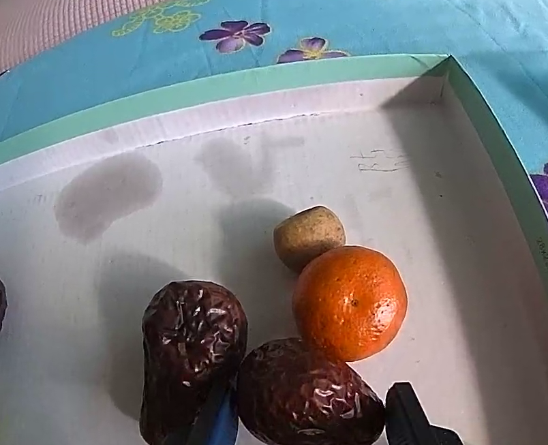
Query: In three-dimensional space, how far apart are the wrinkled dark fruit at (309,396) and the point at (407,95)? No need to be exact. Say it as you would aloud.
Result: one hundred fifty-six millimetres
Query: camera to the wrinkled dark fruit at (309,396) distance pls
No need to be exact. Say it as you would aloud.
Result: one hundred one millimetres
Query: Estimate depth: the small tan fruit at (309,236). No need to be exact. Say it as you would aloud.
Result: one hundred forty millimetres
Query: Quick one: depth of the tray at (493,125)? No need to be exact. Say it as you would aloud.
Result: one hundred fifty-four millimetres
